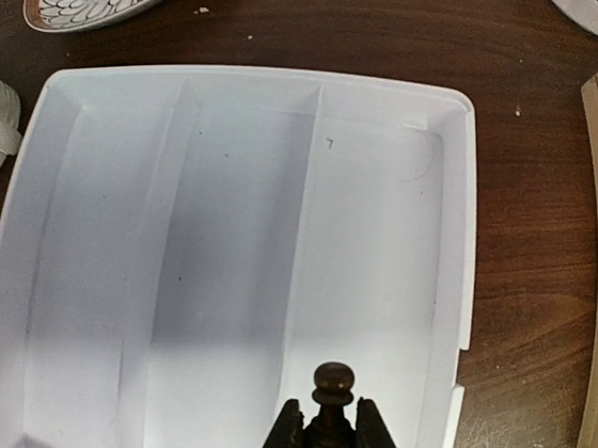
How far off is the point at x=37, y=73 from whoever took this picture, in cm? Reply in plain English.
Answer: The point at x=37, y=73 has a depth from the camera of 24.8 centimeters.
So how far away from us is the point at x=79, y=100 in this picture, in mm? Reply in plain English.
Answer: The point at x=79, y=100 appears at a camera distance of 216 millimeters.
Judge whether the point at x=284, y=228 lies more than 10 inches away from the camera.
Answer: no
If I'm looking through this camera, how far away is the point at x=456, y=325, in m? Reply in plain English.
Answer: Along the camera's viewing axis, the point at x=456, y=325 is 0.150 meters out.
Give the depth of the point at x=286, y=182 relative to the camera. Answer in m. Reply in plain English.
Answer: The point at x=286, y=182 lies at roughly 0.205 meters from the camera.
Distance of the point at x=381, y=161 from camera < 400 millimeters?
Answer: yes
